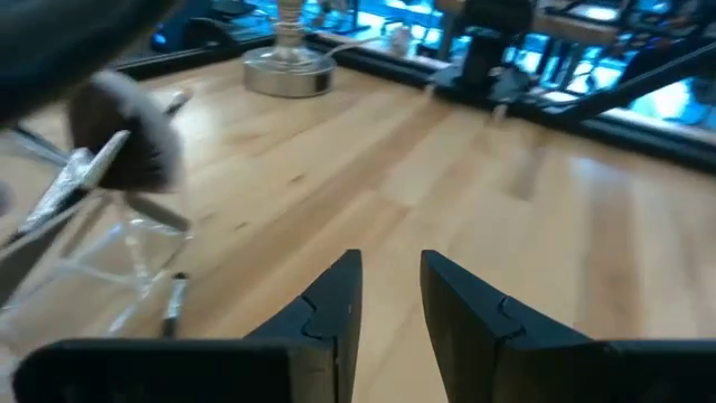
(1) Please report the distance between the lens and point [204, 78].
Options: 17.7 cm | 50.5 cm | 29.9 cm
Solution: 50.5 cm
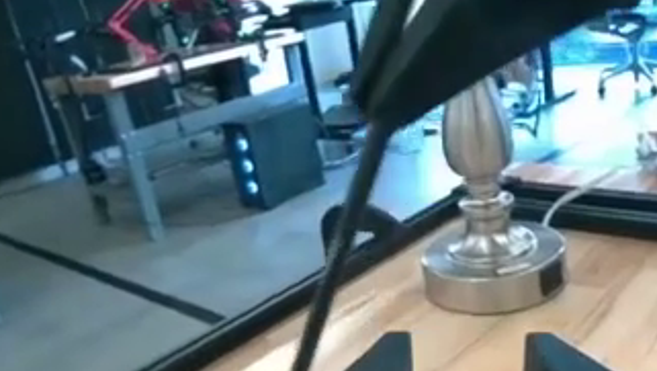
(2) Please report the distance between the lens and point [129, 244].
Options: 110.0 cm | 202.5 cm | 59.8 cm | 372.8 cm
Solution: 372.8 cm
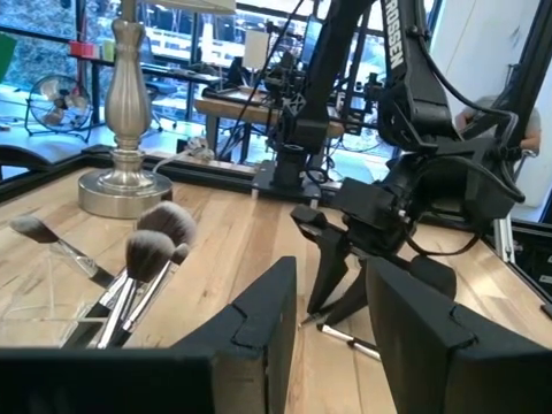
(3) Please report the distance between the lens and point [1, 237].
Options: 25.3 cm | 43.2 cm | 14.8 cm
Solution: 43.2 cm
